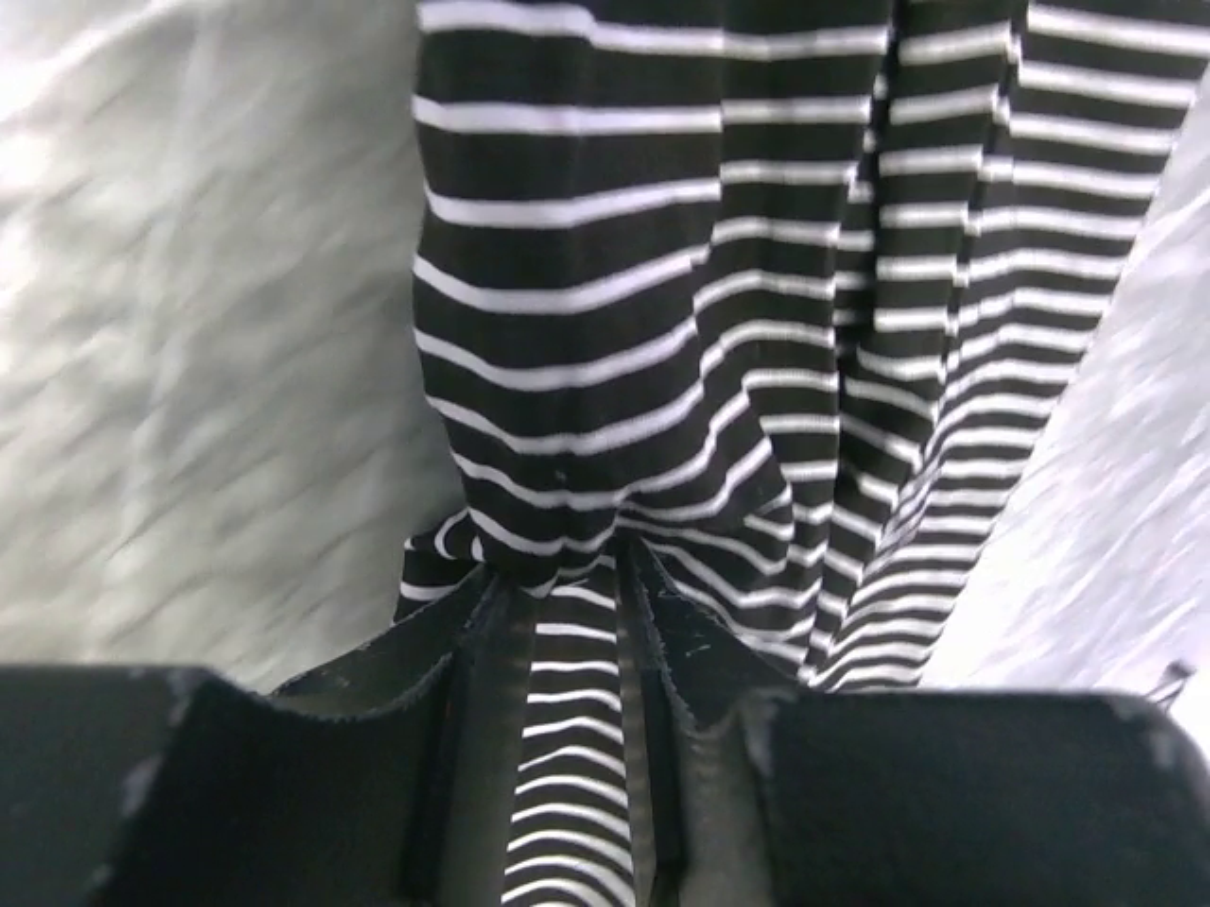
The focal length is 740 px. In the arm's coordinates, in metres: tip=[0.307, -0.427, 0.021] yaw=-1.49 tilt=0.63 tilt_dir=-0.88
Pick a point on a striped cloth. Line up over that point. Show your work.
Striped cloth: pixel (770, 265)
Spot straight below the gripper: (572, 546)
Gap right in the picture ~ 0.045 m
Gap up in the picture ~ 0.051 m
Picture right, in the arm's axes = (cos(yaw), sin(yaw)) = (cos(-1.49), sin(-1.49)) = (0.081, -0.997)
Picture up, in the arm's axes = (-sin(yaw), cos(yaw)) = (0.997, 0.081)
Move = gap right * picture right + gap up * picture up = 0.045 * (0.081, -0.997) + 0.051 * (0.997, 0.081) = (0.054, -0.041) m
Goal = tip + move = (0.307, -0.427) + (0.054, -0.041) = (0.361, -0.468) m
Distance to move = sqrt(0.054**2 + (-0.041)**2) = 0.068 m
Lined up to begin with (within 0.02 m)? 0.068 >= 0.02, so no
